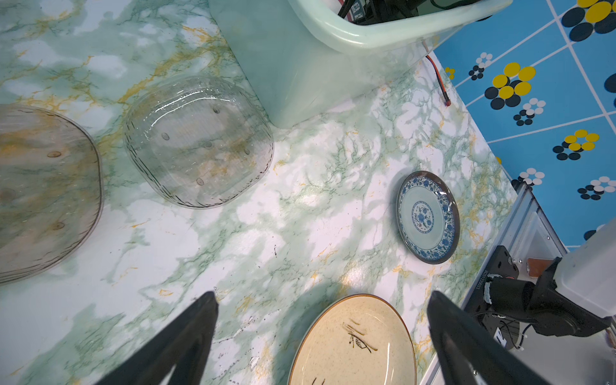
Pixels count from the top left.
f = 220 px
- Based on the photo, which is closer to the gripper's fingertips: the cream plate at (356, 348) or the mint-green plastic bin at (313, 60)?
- the mint-green plastic bin
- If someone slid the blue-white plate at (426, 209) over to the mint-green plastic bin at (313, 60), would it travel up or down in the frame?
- up
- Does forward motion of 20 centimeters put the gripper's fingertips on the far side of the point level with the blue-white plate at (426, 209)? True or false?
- false
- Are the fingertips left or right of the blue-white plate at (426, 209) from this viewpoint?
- left
